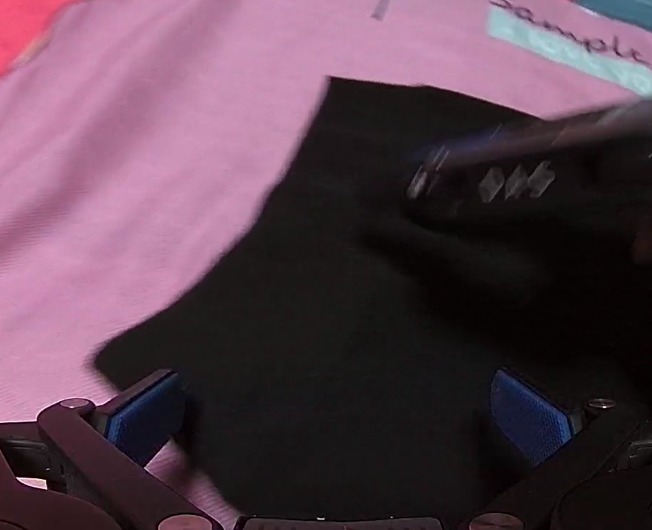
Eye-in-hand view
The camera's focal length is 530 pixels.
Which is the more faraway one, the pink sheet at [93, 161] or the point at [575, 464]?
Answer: pink sheet at [93, 161]
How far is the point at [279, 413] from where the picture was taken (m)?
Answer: 0.185
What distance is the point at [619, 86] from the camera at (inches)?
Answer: 15.6
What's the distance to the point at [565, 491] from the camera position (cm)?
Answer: 6.9
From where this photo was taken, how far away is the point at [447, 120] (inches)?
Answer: 12.8
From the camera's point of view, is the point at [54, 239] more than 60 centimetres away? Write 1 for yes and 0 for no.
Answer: 0
